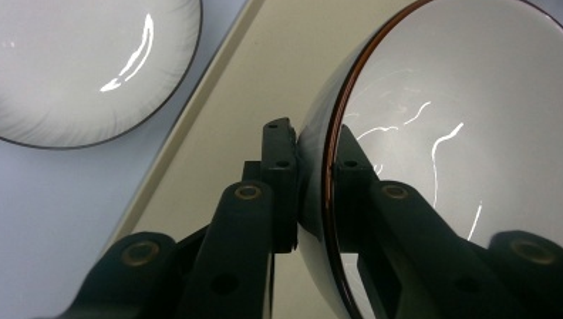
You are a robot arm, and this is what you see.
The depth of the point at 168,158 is 22 cm.
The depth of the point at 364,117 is 14 cm.
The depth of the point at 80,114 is 22 cm.
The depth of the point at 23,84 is 21 cm.
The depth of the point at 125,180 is 23 cm.
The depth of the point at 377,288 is 7 cm.
